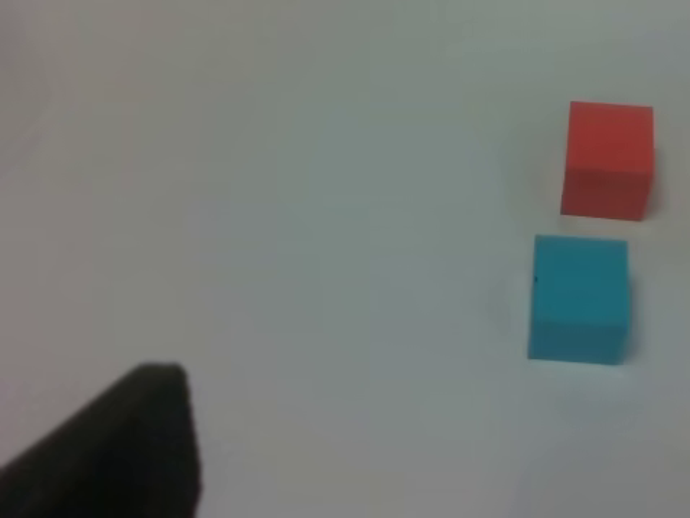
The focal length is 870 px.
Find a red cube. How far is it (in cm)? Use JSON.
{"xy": [608, 157], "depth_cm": 38.5}
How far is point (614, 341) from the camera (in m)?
0.351
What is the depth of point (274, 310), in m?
0.385
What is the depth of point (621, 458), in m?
0.340
